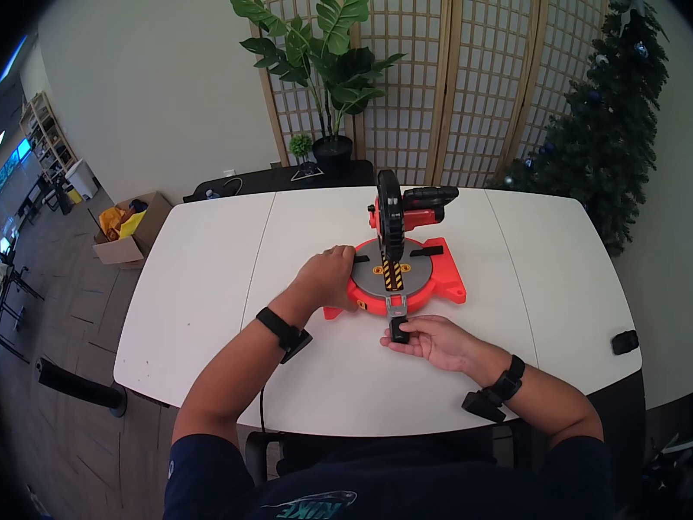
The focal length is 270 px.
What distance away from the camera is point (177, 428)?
21.9 centimetres

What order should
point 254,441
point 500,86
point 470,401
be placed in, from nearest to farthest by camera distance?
point 470,401 → point 254,441 → point 500,86

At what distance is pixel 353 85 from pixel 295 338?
85.9cm

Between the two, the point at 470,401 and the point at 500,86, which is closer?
the point at 470,401

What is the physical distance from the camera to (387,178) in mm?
355

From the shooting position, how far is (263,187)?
1178mm

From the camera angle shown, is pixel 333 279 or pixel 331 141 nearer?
pixel 333 279

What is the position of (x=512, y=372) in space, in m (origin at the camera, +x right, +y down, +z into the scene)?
(0.228, 0.156, 0.292)

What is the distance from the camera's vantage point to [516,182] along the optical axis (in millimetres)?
1026

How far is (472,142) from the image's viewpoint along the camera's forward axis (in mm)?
1143

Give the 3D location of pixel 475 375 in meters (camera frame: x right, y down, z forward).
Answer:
(0.185, 0.168, 0.327)

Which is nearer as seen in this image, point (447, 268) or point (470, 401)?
point (470, 401)

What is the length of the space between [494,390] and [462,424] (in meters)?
0.097

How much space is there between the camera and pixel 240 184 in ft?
4.102

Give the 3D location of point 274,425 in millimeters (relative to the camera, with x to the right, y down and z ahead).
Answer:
(-130, 286, 385)

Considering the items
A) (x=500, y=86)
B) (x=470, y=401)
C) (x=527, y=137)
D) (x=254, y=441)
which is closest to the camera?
(x=470, y=401)

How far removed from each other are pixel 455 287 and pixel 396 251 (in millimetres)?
157

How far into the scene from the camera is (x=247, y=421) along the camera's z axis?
14.86 inches

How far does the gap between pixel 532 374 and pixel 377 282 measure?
300 millimetres

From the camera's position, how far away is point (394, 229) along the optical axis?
0.349m

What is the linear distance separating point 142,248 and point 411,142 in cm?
170.8

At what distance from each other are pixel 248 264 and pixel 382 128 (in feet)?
3.090

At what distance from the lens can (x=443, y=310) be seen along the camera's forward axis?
48.2cm
